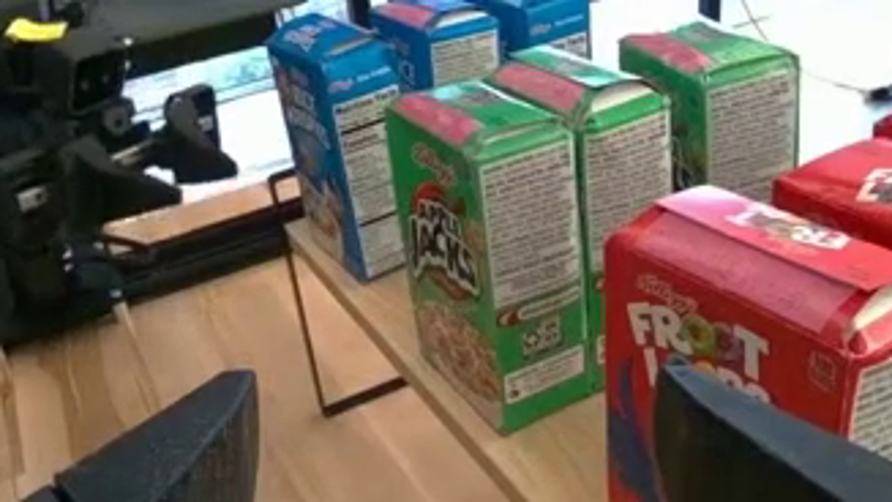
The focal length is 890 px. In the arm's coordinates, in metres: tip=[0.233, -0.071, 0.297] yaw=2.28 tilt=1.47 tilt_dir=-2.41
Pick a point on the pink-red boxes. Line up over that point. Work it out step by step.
Pink-red boxes: pixel (857, 361)
Where the gripper would land: below the picture
Offset right in the picture ≈ 0.080 m
Offset up in the picture ≈ 0.064 m
Picture right, in the arm's axes = (cos(yaw), sin(yaw)) = (cos(2.28), sin(2.28)) = (-0.651, 0.759)
Picture up, in the arm's axes = (-sin(yaw), cos(yaw)) = (-0.759, -0.651)
Move = offset right × picture right + offset up × picture up = 0.080 × (-0.651, 0.759) + 0.064 × (-0.759, -0.651) = (-0.101, 0.019) m
New position = tip + move = (0.233, -0.071) + (-0.101, 0.019) = (0.132, -0.052) m
Distance to move = √((-0.101)² + 0.019²) = 0.103 m
Lined up to begin with (within 0.02 m)? 0.103 ≥ 0.02, so no
